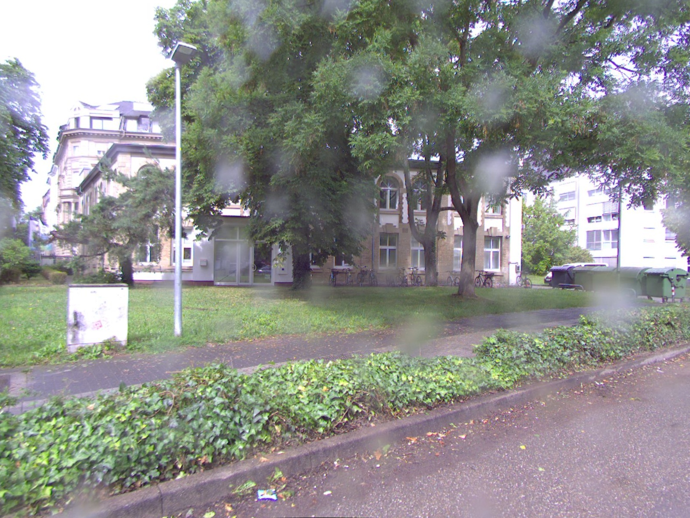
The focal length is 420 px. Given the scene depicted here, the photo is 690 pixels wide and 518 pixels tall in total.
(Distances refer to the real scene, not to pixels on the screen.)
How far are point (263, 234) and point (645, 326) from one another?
11.0 meters

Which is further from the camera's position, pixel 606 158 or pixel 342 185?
pixel 342 185

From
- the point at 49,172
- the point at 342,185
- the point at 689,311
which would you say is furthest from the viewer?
the point at 49,172

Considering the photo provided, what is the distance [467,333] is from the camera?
825 cm

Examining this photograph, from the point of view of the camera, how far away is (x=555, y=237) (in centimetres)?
4400

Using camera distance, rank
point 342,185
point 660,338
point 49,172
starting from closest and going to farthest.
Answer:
point 660,338, point 342,185, point 49,172

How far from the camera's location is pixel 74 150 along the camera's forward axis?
4908 centimetres

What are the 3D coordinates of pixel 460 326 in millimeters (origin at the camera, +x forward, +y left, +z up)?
(9093, -2431, -1377)

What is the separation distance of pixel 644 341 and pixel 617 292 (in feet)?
50.3

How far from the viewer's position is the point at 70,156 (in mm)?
48774

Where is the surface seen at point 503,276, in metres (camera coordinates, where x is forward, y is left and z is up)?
(28.74, -10.51, -1.14)

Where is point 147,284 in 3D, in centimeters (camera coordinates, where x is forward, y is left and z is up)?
(2045, 974, -119)

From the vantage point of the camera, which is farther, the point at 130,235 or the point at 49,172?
the point at 49,172

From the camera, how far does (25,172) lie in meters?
28.9

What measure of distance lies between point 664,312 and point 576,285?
55.8 ft

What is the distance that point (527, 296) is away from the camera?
54.7 feet

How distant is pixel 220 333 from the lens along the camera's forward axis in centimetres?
747

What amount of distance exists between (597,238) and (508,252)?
2942 cm

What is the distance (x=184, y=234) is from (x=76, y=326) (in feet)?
52.9

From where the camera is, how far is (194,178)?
17490 millimetres

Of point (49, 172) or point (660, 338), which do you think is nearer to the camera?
point (660, 338)

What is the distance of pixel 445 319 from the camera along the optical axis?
1027cm

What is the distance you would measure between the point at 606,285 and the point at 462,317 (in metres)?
13.5
